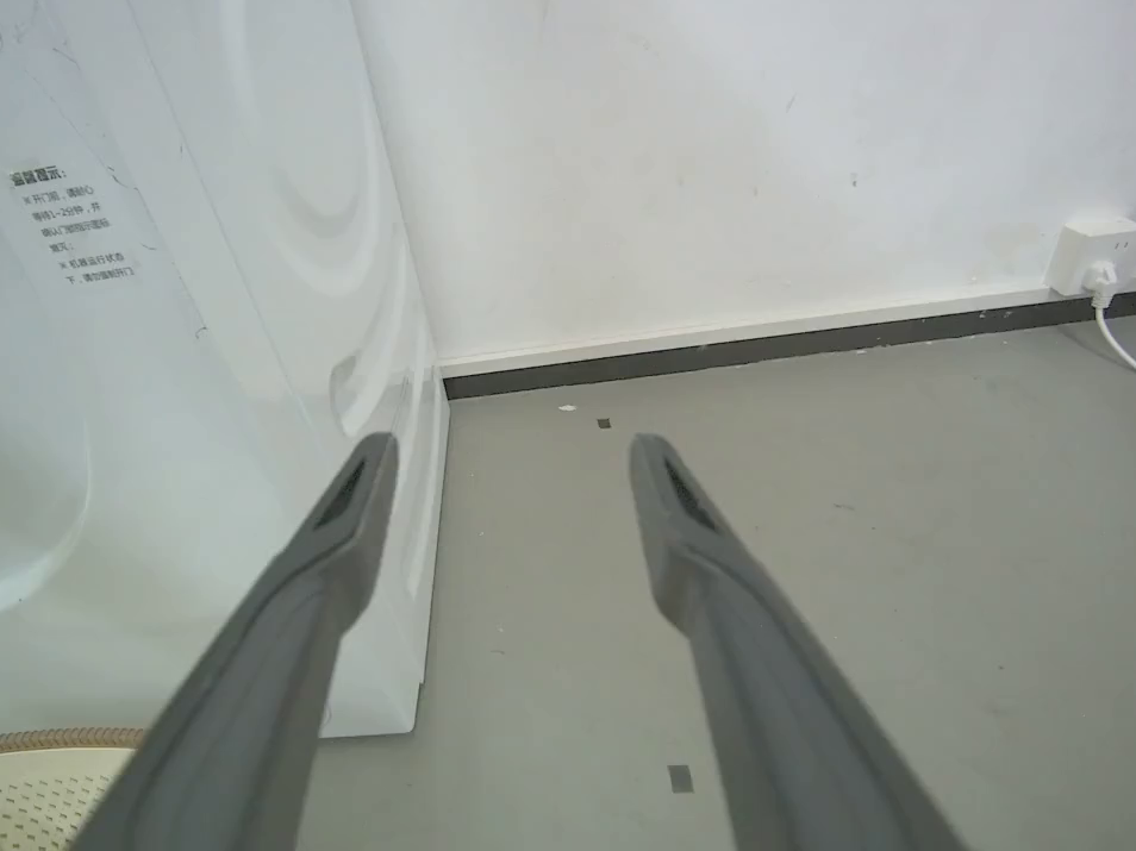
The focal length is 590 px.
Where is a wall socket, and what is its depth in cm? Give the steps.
Position in the image: (1110, 239)
Edge pixels: (1056, 242), (1131, 269)
Span in the image = sqrt((1131 - 1056)**2 + (269 - 242)**2) = 80 px
Physical span ~ 10.1 cm
Distance = focal length * physical span / span in the image = 590 * 10.1 / 80 = 74.5 cm
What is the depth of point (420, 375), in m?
0.72
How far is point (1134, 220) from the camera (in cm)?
74.6
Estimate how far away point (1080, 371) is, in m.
0.75
